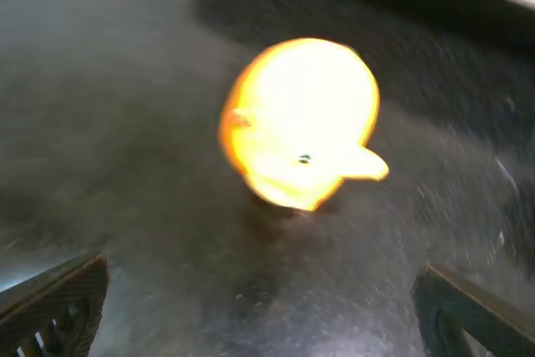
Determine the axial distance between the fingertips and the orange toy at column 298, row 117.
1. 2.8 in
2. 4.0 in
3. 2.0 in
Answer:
1
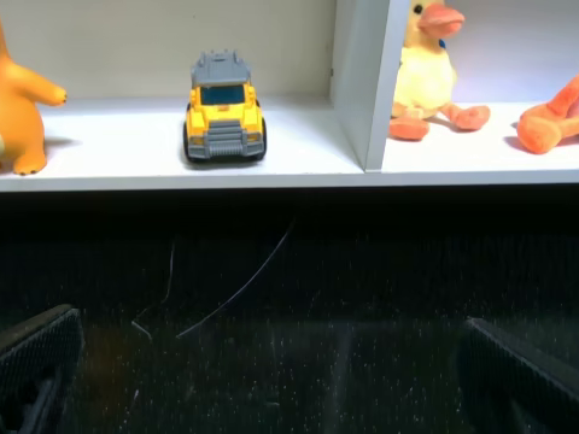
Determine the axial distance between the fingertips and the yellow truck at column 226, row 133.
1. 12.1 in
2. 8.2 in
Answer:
2
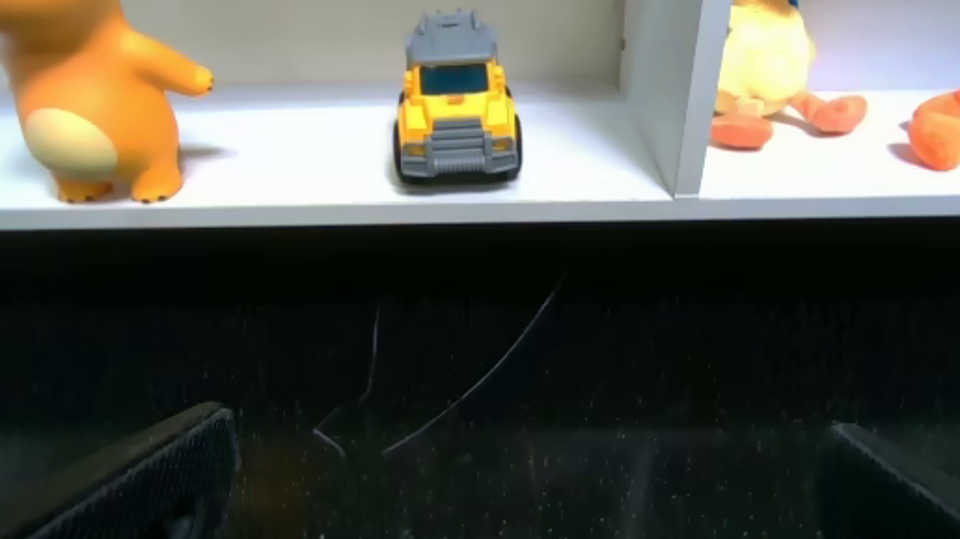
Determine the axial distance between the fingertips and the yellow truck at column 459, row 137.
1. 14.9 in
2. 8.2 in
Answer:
2
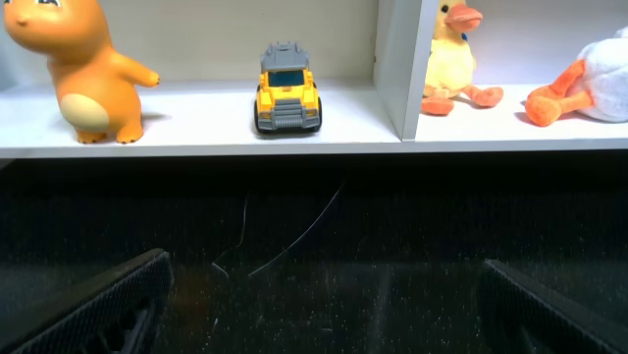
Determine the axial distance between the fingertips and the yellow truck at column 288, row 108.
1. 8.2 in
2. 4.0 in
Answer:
1
